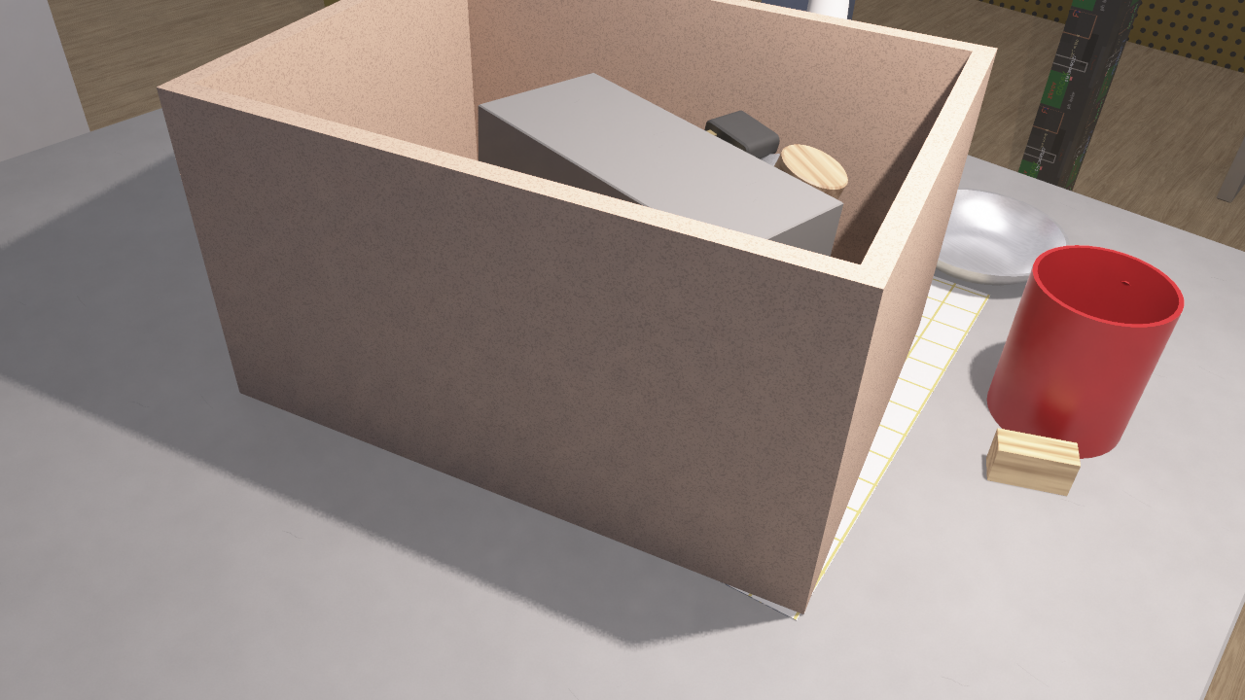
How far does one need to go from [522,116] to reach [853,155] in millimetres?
247

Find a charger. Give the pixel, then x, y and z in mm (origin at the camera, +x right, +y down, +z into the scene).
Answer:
[744,133], at (80, -143, 650)

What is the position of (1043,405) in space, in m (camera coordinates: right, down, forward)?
(0.272, 0.036, 0.638)

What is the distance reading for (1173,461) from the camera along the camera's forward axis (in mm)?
654

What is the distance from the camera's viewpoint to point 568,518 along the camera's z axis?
59.1cm

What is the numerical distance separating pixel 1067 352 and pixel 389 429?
424 mm

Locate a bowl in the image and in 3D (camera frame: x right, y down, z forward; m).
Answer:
(995,238), at (0.324, -0.097, 0.856)

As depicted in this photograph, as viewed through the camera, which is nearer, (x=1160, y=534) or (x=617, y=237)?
(x=617, y=237)

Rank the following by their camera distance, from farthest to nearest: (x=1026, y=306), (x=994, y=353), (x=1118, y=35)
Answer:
(x=1118, y=35) → (x=994, y=353) → (x=1026, y=306)

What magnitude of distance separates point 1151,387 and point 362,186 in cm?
56.7

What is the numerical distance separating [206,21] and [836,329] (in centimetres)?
320.3

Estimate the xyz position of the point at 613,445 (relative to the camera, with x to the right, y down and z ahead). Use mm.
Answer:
(-5, 52, 537)

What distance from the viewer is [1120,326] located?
0.585 metres

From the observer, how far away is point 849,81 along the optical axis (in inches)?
26.12

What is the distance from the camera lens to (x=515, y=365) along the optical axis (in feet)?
1.754

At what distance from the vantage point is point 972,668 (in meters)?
0.524

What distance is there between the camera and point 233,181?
55.1 cm

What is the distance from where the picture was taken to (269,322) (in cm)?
61.1

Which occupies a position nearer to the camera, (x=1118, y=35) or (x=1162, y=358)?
(x=1162, y=358)
